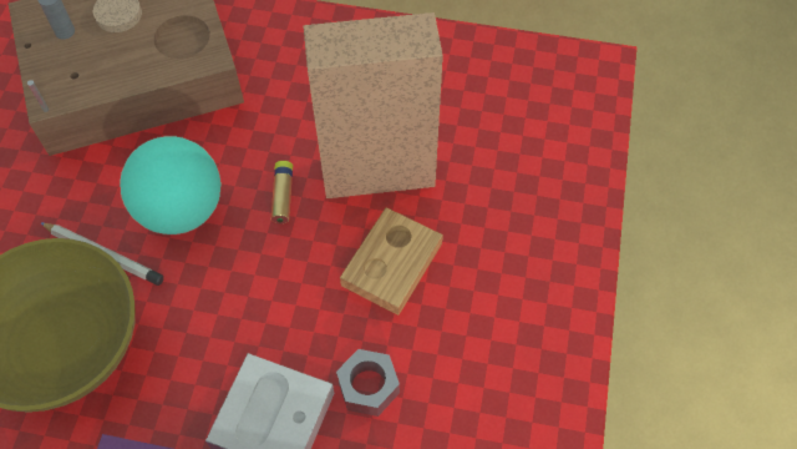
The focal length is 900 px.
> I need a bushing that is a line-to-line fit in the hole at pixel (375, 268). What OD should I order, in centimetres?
1.7
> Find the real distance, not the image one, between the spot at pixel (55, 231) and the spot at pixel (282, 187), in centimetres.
17.6
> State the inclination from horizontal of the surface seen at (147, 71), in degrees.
0
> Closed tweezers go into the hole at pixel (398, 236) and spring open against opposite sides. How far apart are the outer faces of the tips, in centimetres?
1.9
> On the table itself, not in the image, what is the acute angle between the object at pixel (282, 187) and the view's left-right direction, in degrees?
90
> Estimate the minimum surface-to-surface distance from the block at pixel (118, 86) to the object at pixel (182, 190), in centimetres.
4.9
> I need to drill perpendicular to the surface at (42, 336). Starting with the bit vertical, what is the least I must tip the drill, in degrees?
0
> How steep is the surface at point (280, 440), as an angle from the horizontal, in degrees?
0
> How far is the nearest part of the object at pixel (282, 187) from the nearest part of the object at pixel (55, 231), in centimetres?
9.1
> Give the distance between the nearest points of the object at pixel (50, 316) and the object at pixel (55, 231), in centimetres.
2.0
